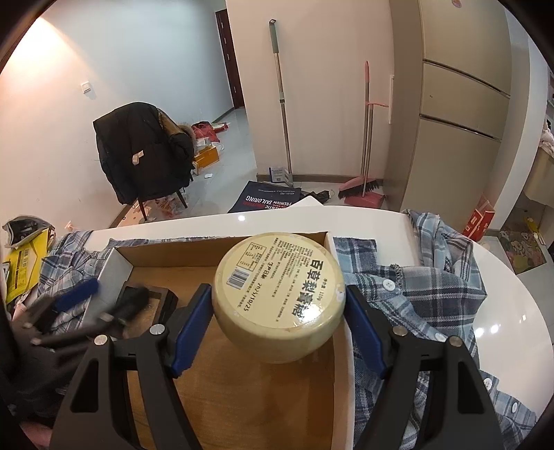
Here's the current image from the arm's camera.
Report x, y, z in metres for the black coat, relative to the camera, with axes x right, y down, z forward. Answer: (-0.797, -0.450, 1.030)
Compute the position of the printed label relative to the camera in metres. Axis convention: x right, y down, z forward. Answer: (0.002, 0.030, 0.097)
